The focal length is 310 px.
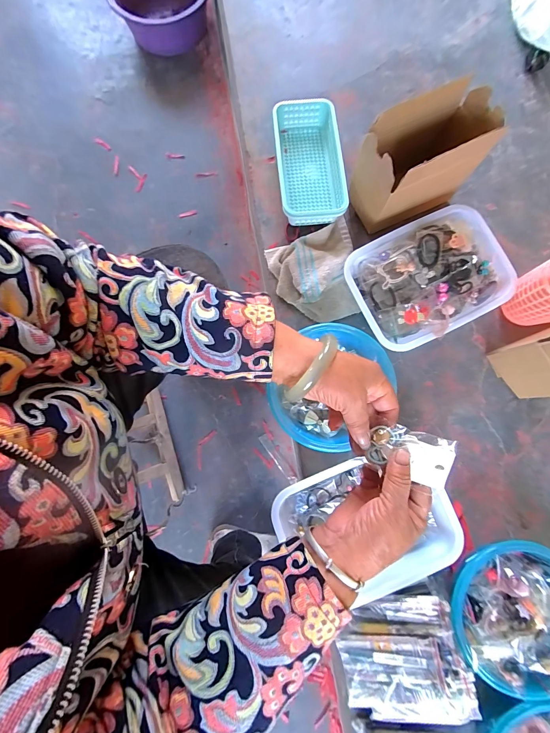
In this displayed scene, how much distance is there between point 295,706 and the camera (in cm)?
72.6

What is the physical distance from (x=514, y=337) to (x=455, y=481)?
311mm

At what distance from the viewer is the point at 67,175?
34.84 inches

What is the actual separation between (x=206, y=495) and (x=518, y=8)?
1363 mm

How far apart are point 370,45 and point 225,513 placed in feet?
3.794

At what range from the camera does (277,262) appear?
0.649 m

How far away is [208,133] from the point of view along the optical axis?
89.1 centimetres

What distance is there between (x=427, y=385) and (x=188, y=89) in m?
1.069

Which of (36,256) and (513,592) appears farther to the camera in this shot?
(513,592)

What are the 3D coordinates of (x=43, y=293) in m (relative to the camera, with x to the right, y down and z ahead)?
(-0.162, -0.051, 0.216)

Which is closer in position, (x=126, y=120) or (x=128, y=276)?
(x=128, y=276)

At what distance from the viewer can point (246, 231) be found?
0.857 m

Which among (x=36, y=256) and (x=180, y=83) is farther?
(x=180, y=83)

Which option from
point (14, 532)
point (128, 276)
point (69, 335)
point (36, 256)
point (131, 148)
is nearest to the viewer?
point (14, 532)

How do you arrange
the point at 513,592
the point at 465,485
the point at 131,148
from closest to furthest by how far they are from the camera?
1. the point at 513,592
2. the point at 465,485
3. the point at 131,148

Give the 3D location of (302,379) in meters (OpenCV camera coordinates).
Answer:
(0.025, 0.012, 0.275)

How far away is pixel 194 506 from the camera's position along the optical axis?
2.506 ft

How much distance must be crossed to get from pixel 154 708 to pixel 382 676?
0.400 metres

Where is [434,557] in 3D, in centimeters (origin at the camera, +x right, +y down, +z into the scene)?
(26.6, 32.1, 51.9)

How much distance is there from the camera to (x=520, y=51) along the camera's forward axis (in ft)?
2.370

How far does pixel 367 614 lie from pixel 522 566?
0.269 metres

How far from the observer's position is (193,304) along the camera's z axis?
0.914 ft

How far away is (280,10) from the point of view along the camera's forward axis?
28.55 inches
